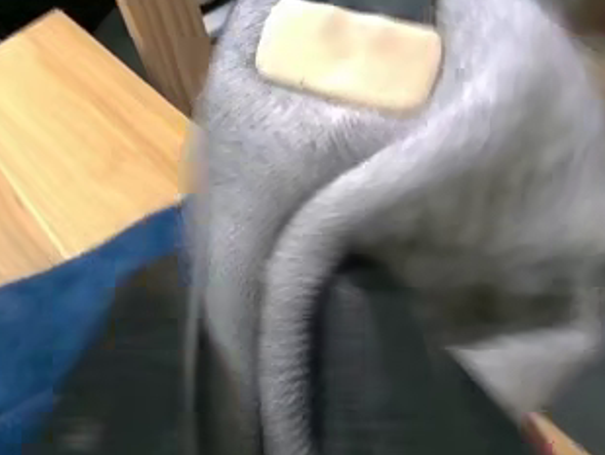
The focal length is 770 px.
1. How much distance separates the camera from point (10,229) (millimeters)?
About 394 millimeters from the camera.
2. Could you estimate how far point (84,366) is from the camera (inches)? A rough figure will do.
About 3 inches from the camera.
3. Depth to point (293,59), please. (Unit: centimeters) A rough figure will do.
Close to 9 centimeters.
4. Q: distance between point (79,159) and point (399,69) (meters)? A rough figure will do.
Roughly 0.36 meters.
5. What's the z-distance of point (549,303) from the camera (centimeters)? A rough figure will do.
I'd say 10 centimeters.
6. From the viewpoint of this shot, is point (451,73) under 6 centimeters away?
no
